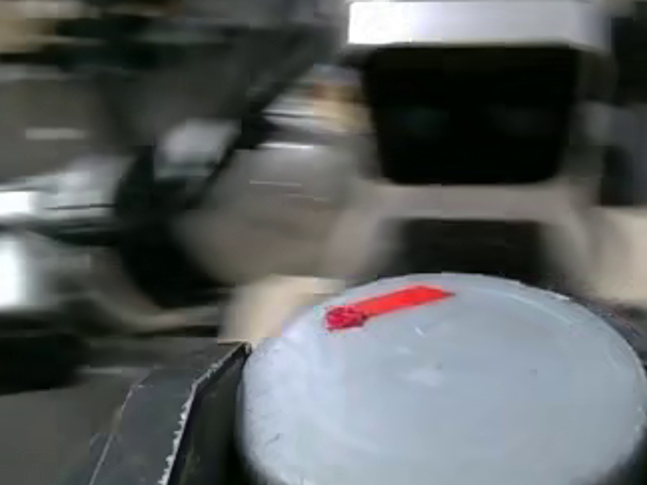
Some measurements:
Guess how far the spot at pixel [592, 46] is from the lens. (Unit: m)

0.121 m

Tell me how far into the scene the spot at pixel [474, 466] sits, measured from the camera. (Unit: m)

0.074 m

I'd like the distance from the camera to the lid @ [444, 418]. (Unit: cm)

8.0 cm

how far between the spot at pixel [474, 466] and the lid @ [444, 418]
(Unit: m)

0.007 m

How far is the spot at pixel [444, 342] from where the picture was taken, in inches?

3.6 in

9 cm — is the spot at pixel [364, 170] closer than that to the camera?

No

